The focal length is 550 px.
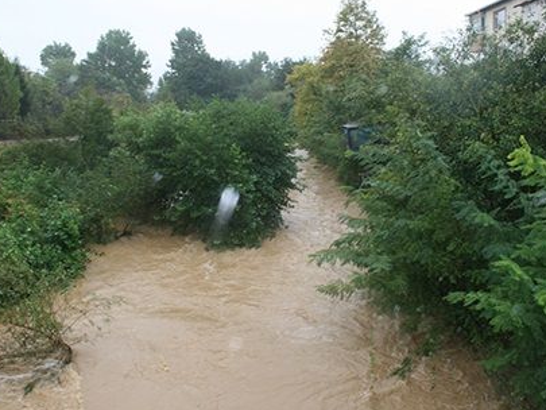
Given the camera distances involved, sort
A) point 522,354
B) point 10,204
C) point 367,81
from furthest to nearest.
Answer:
point 367,81 > point 10,204 > point 522,354

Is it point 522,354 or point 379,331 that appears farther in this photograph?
point 379,331

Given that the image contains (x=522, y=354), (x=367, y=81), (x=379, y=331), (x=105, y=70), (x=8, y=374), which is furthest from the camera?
(x=105, y=70)

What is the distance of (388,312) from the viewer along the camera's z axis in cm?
598

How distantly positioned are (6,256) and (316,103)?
14814mm

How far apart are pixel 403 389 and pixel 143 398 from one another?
7.98 feet

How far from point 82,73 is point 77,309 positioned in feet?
180

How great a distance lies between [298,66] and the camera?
2347cm

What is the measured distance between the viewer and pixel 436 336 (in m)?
5.62

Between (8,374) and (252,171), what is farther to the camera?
(252,171)

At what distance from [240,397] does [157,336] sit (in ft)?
5.67

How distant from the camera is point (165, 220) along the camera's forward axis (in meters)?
11.7

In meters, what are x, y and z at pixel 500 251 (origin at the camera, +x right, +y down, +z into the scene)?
(1.69, 0.34, 4.25)

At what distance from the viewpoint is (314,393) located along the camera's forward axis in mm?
5278

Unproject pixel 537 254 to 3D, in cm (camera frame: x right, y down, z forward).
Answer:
(165, 31, 361)

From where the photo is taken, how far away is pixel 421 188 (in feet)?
16.6

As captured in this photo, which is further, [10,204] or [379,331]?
[10,204]

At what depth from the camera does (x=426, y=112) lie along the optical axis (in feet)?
21.1

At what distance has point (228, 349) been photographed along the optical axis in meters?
6.17

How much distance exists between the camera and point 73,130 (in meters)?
15.7

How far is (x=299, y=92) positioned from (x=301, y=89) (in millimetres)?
231

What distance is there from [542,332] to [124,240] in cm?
854

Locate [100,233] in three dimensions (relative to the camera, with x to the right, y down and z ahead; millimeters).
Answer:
(-3335, 559, 10497)
